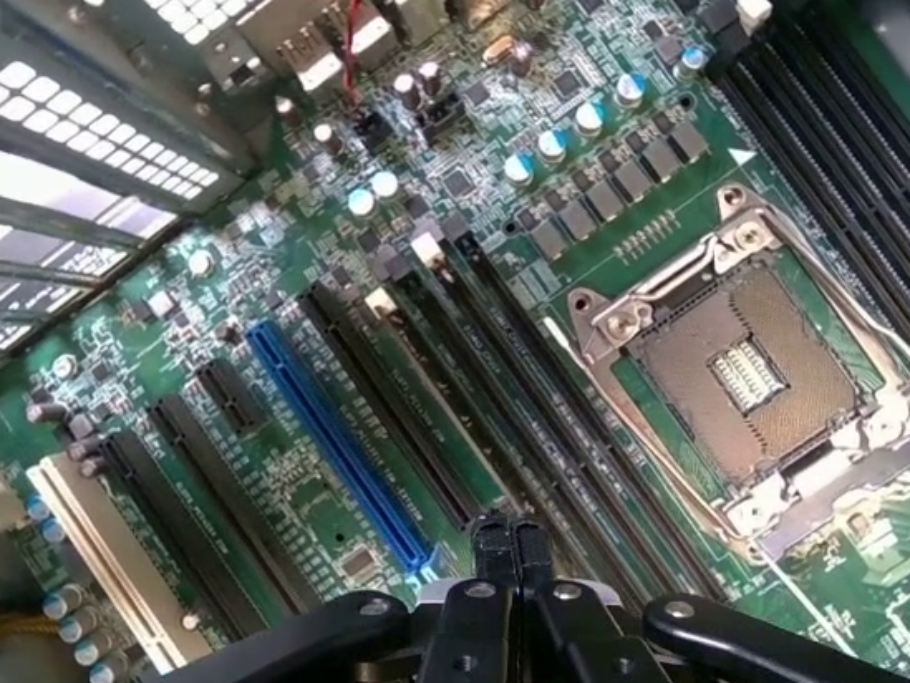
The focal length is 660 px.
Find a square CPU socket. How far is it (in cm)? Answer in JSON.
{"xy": [738, 362], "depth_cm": 19.9}
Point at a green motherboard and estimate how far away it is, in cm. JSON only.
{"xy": [885, 581], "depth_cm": 19.7}
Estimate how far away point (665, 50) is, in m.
0.198
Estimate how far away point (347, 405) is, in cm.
21.1
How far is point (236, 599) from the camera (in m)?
0.209
